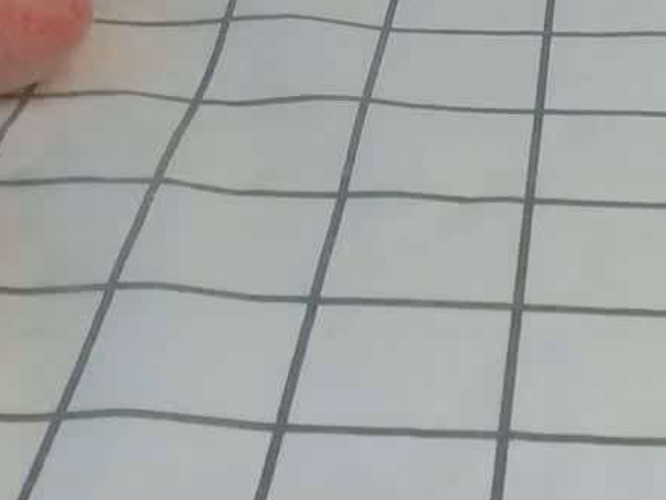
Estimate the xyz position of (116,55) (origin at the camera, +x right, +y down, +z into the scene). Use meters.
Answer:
(-0.061, -0.056, 0.415)

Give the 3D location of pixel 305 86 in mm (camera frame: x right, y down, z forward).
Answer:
(-7, -46, 393)

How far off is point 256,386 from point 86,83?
0.444 ft

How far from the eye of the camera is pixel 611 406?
0.949ft

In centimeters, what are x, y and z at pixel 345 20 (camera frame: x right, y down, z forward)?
(0.4, -6.8, 41.9)

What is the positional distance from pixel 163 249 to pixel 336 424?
0.07m

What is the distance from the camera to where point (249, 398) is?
30.3cm

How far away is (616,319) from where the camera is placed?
1.013ft

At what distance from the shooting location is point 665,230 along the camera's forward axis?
0.33m

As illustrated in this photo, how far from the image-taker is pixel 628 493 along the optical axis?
27.0cm

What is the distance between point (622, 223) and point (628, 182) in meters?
0.02

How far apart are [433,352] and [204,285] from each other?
0.195ft

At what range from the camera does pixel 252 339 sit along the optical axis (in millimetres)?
317

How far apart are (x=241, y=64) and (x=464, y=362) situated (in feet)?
0.45

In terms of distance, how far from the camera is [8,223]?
14.12 inches

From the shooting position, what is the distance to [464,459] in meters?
0.28

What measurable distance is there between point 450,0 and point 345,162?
0.08 m

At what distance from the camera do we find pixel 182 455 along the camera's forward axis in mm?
293
